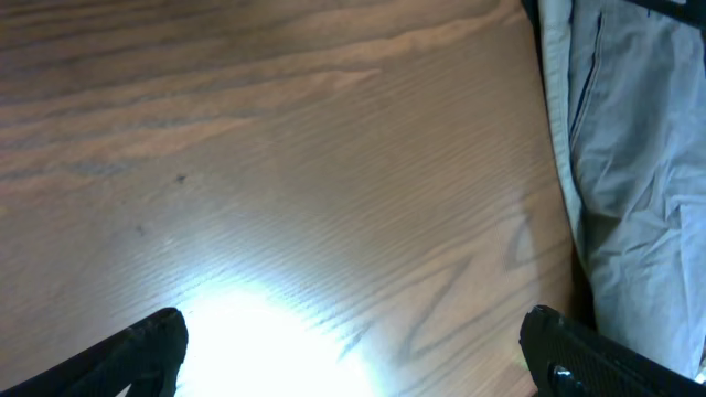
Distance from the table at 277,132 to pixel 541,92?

26.5 centimeters.

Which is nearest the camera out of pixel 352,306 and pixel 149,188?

Pixel 149,188.

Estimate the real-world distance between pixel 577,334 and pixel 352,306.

21.8 centimeters.

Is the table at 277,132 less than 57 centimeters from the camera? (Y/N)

Y.

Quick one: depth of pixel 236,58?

22.8 centimeters.

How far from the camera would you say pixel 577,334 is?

7.5 centimeters.

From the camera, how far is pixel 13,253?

19.0 centimeters.

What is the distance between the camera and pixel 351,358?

28.4 centimeters.

